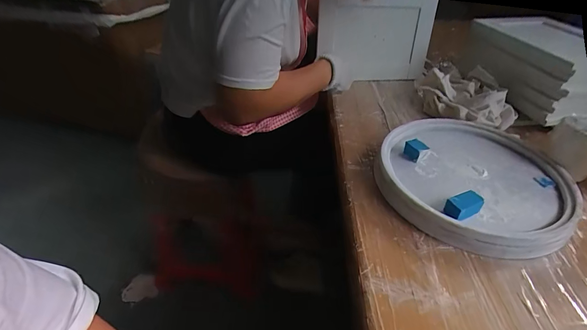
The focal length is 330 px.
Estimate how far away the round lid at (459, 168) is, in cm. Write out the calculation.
Edge pixels: (379, 149), (576, 228)
Physical size ≈ 34.7 cm
Size in pixels = sqrt((576 - 379)^2 + (228 - 149)^2) = 212 px
Depth = focal length * physical size / size in pixels = 330 * 34.7 / 212 = 54.0 cm
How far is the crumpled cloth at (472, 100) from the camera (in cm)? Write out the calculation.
Edge pixels: (417, 93), (517, 113)
Physical size ≈ 21.9 cm
Size in pixels = sqrt((517 - 417)^2 + (113 - 93)^2) = 102 px
Depth = focal length * physical size / size in pixels = 330 * 21.9 / 102 = 70.9 cm
